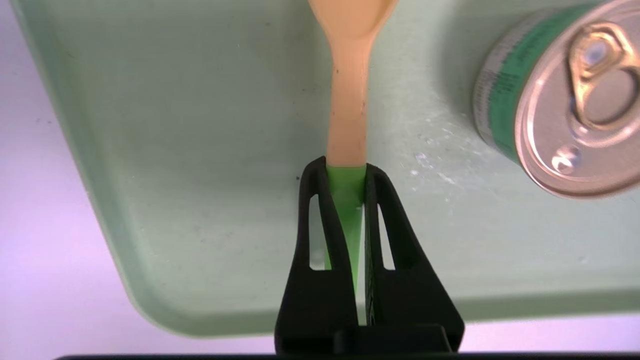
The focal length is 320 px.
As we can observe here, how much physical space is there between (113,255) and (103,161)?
51mm

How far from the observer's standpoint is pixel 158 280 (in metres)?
0.17

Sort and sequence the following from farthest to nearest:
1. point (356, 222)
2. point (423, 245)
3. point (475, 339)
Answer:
point (475, 339), point (423, 245), point (356, 222)

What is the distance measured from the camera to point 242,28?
4.78 inches

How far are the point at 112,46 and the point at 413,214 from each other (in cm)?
14.6

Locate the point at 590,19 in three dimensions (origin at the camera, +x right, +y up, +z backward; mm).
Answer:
(77, 46, -91)

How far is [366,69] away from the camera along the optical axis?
12.4cm

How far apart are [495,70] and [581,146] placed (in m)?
0.04

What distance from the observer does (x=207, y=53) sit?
12.4 cm

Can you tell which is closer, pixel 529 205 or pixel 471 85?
pixel 471 85

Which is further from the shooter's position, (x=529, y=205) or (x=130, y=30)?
(x=529, y=205)

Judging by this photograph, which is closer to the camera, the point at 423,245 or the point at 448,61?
the point at 448,61

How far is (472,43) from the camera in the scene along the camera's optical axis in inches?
4.97

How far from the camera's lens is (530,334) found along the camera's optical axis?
19.8 cm

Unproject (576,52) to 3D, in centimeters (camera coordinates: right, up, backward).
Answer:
(7.7, 3.9, -9.5)

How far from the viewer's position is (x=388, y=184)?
0.434ft

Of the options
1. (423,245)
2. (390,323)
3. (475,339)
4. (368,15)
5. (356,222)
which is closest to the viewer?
(390,323)

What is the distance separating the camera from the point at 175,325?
0.566 feet

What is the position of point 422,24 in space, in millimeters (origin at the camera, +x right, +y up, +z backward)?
(40, 61, -123)

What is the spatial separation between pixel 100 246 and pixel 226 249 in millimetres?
64

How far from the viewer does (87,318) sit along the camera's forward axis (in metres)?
0.18

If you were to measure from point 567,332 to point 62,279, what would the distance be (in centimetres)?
29.4
